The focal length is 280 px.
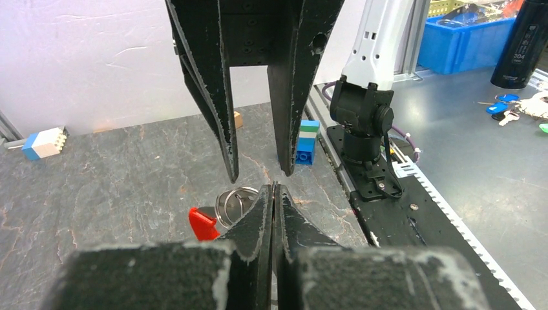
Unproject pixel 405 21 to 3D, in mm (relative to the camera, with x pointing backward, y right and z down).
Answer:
(-359, 164, -174)

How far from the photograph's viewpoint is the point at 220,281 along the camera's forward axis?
3.2cm

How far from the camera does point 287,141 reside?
0.158 meters

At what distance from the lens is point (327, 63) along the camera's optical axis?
0.718 m

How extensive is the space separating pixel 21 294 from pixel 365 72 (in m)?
0.543

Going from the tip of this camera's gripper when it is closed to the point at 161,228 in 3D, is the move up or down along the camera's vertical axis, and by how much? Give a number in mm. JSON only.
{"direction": "down", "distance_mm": 93}

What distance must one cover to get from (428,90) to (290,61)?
64.6 cm

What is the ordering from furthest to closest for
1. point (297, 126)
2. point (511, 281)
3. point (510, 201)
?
point (510, 201) > point (511, 281) > point (297, 126)

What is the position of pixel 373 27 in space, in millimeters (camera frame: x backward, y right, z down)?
(-362, 123, -167)

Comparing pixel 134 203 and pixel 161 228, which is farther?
pixel 134 203

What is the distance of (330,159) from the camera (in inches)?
20.76

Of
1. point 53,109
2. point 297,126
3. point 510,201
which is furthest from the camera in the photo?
point 53,109

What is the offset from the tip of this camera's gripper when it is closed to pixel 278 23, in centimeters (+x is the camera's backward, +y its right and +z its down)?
(-0.1, 0.2, -9.0)

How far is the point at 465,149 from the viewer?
1.624 feet

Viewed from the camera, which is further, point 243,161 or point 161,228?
point 243,161

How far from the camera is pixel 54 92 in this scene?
0.642 m

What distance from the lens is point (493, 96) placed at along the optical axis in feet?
2.016

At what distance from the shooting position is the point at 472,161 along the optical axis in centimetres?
47.1

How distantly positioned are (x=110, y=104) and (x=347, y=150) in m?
0.582

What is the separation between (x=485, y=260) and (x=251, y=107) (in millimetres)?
536

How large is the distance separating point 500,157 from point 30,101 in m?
0.979

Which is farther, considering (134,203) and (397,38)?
(134,203)

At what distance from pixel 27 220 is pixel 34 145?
0.206 meters

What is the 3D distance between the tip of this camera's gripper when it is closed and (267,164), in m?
0.370

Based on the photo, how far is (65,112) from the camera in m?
0.676

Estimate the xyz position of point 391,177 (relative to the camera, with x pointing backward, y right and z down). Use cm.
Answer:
(-44.8, 18.2, 3.4)

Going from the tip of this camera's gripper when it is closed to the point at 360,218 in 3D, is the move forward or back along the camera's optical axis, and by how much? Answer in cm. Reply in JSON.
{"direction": "forward", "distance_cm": 26.0}
